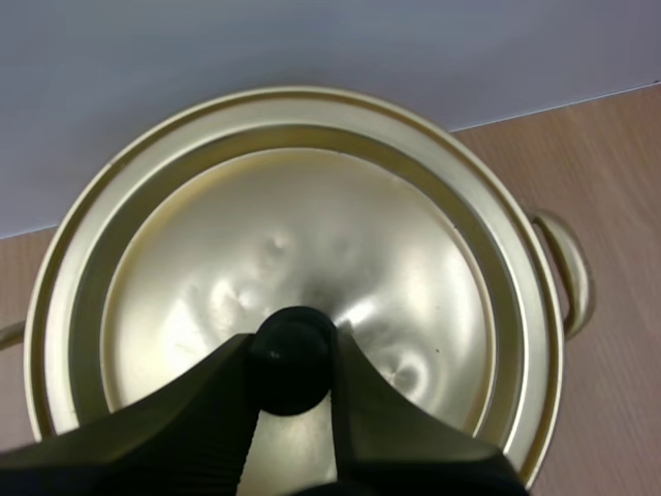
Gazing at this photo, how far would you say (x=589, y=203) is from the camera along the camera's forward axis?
24.0 centimetres

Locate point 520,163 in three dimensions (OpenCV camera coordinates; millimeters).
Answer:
(111, -51, 244)

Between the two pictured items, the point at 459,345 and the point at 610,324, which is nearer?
the point at 459,345

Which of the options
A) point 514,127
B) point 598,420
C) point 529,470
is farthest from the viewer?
point 514,127

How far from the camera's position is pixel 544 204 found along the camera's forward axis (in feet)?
0.786

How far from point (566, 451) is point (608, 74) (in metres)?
0.207

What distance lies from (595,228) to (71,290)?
266 mm

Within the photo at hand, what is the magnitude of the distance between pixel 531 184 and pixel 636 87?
0.094 metres

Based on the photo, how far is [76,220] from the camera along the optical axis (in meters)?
0.143

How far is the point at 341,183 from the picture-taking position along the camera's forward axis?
0.154m

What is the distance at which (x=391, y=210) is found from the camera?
152 mm

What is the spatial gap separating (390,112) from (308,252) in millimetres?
60

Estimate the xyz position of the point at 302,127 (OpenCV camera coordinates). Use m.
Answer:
(-0.013, -0.044, 0.148)

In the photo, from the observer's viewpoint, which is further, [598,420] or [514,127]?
[514,127]

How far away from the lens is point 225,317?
5.86 inches

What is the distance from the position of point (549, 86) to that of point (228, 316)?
8.09 inches

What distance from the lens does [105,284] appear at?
0.148 meters

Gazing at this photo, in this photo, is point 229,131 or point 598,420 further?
point 598,420

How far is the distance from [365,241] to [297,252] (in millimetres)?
26

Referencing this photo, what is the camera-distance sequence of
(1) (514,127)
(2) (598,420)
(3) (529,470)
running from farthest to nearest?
1. (1) (514,127)
2. (2) (598,420)
3. (3) (529,470)

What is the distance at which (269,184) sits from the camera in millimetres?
154

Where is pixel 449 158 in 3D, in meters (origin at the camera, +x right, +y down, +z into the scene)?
(0.041, -0.032, 0.146)

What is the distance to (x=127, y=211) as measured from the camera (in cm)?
14.6
